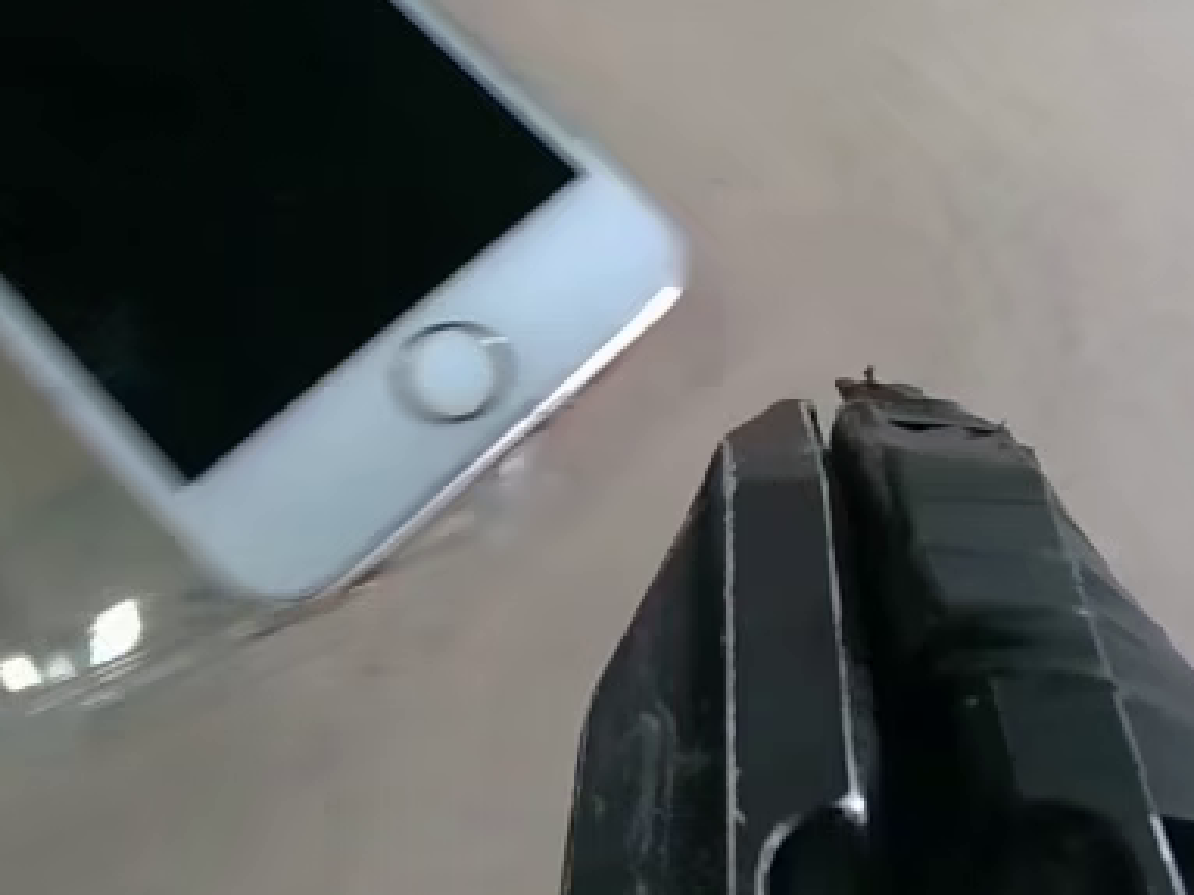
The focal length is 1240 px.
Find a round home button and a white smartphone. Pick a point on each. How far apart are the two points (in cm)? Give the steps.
Round home button: pixel (456, 366), depth ~ 12.1 cm
White smartphone: pixel (344, 307), depth ~ 12.2 cm
Gap across the image ~ 1.3 cm
Depth gap = 12.2 - 12.1 = 0.1 cm
Total distance = sqrt(gap across the image**2 + depth gap**2) = sqrt(1.3**2 + 0.1**2) = 1.3 cm
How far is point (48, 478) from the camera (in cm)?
12.6
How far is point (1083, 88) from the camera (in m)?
0.166
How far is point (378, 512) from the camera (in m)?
0.114
